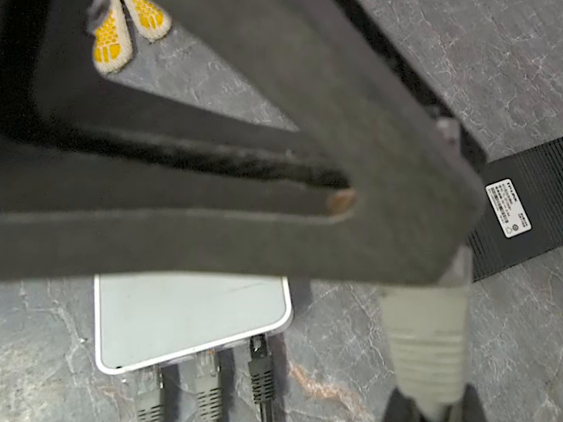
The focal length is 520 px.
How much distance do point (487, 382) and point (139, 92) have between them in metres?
0.300

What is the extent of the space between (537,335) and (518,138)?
137 millimetres

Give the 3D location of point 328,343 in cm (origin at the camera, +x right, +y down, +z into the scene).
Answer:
(3.2, 7.5, 34.3)

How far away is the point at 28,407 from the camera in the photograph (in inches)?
13.84

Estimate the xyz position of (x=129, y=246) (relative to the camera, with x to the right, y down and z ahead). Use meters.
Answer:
(-0.016, 0.003, 0.068)

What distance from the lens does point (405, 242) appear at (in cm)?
6.4

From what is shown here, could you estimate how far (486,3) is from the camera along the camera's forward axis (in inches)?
16.35

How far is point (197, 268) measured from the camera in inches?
2.73

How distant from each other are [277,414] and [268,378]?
2.2 cm

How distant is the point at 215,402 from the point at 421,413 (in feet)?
0.856

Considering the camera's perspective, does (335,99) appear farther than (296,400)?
No

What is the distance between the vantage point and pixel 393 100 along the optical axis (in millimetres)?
55

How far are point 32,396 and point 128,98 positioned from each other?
0.984ft

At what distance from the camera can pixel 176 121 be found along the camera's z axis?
0.088 m

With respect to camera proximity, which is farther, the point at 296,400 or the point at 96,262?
the point at 296,400

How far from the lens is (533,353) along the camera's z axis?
326mm

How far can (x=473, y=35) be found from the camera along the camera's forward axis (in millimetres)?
405

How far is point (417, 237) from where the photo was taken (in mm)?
63

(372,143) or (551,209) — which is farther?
(551,209)

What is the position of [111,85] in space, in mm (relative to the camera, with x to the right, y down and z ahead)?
(-27, -20, 95)

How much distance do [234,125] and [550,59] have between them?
39.9 cm
